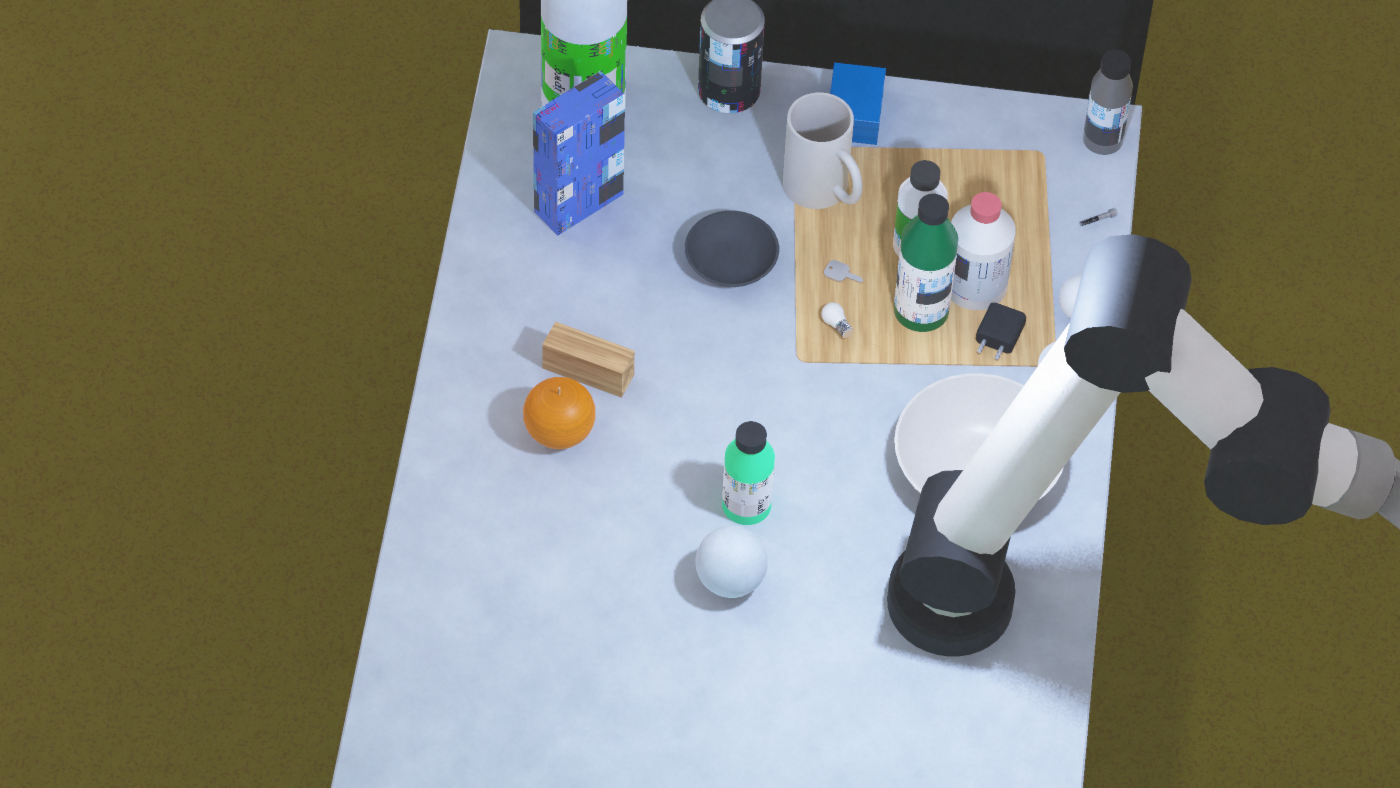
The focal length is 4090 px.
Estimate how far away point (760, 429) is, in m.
3.924
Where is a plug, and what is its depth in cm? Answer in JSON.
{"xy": [1000, 328], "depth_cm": 412.2}
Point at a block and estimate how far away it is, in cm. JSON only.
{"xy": [588, 359], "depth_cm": 406.5}
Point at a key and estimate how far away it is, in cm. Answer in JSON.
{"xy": [840, 272], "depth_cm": 418.1}
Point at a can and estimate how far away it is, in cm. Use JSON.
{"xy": [730, 55], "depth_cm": 421.9}
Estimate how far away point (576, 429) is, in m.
4.011
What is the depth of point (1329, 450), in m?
3.508
